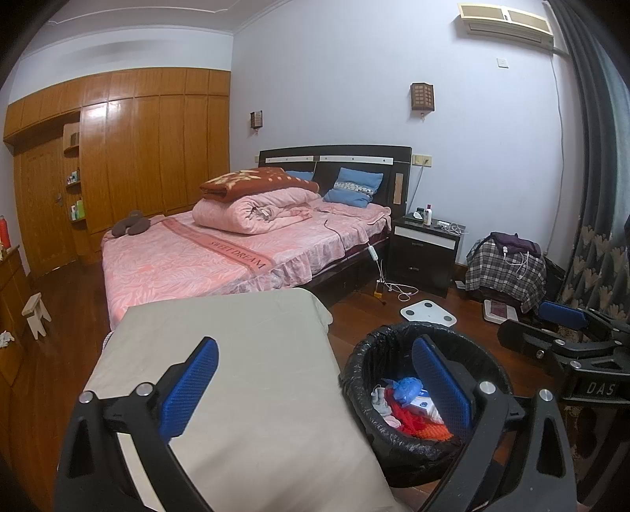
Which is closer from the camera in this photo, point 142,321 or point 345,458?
point 345,458

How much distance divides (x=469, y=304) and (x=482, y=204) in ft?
2.479

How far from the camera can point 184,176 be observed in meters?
2.855

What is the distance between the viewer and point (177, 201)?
290.9 cm

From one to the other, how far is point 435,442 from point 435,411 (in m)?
0.184

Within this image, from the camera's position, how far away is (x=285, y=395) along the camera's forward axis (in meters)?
0.372

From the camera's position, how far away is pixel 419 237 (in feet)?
5.001

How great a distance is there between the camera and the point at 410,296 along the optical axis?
1568 millimetres

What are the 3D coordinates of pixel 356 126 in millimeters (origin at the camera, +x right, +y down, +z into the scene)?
(381, -1294, 1913)

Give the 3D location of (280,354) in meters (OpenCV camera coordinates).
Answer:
(-0.069, 0.174, 0.464)

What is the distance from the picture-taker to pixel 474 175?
1.425 m

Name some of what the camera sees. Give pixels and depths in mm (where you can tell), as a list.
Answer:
- pink-covered bed [221, 252]: 1099 mm
- black liner [356, 364]: 392 mm
- plaid-covered chair [508, 272]: 1236 mm
- dark nightstand [423, 252]: 1535 mm
- wooden wardrobe [138, 150]: 2196 mm
- small stool [36, 313]

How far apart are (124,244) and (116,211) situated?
1656mm

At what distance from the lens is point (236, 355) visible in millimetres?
454

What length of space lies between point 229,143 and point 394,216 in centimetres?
278.4

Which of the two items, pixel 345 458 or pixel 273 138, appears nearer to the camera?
pixel 345 458

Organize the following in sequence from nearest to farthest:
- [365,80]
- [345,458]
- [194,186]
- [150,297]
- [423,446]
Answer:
[423,446]
[345,458]
[150,297]
[365,80]
[194,186]

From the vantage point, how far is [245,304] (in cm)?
62.2
